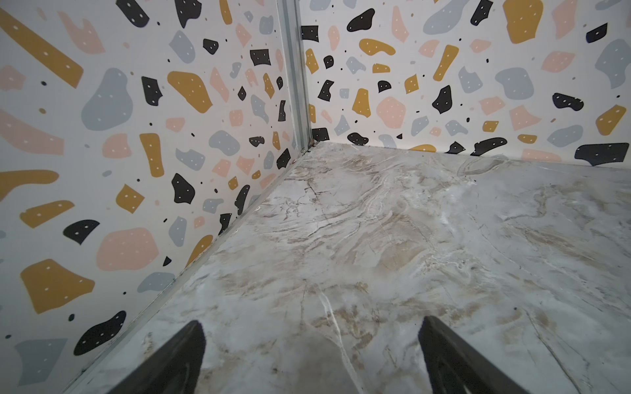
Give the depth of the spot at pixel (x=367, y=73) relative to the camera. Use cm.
44.0 centimetres.
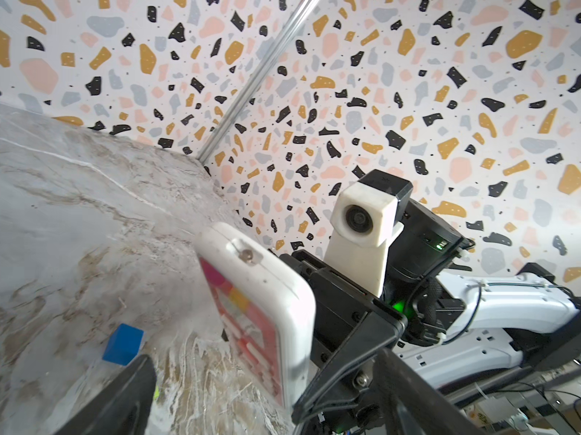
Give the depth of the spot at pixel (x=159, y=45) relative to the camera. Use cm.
54.6 centimetres.
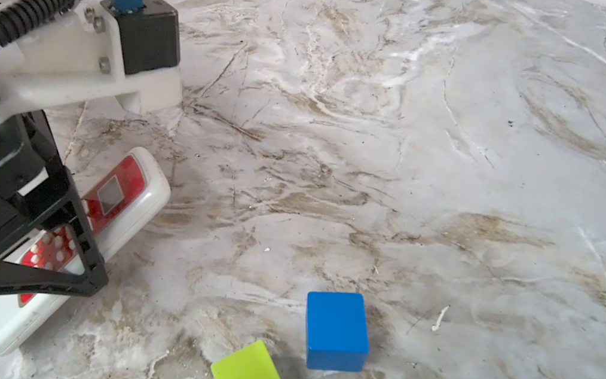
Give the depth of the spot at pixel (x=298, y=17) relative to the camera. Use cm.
45.7 centimetres.
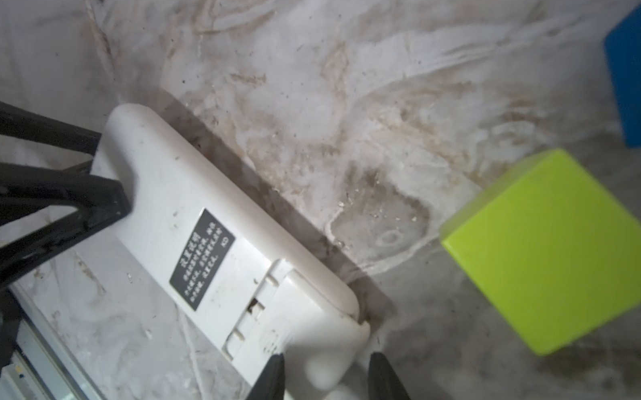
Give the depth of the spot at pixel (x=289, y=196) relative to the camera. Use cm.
11.1 centimetres.
